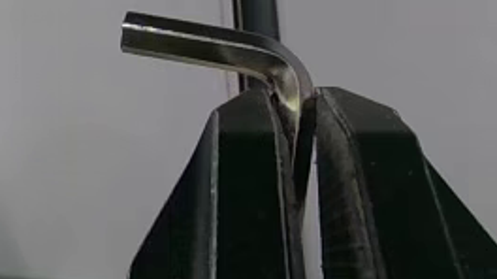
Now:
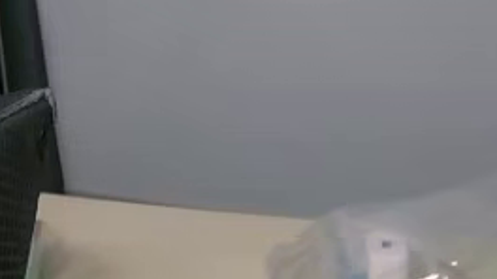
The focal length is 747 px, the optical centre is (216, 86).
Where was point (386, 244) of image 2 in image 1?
out of view
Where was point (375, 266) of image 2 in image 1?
out of view
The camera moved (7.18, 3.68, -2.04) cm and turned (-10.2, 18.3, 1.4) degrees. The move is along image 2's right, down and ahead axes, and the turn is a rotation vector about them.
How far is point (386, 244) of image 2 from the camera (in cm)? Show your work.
Match in image 1: out of view, so can't triangulate
Estimated depth ≈ 43.8 cm
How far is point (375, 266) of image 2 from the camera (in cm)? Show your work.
Match in image 1: out of view, so can't triangulate
Estimated depth ≈ 41.8 cm
